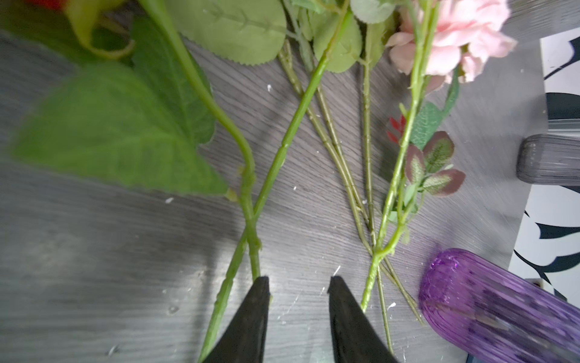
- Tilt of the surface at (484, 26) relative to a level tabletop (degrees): 18
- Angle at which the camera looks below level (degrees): 57
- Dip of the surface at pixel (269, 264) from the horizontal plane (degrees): 0
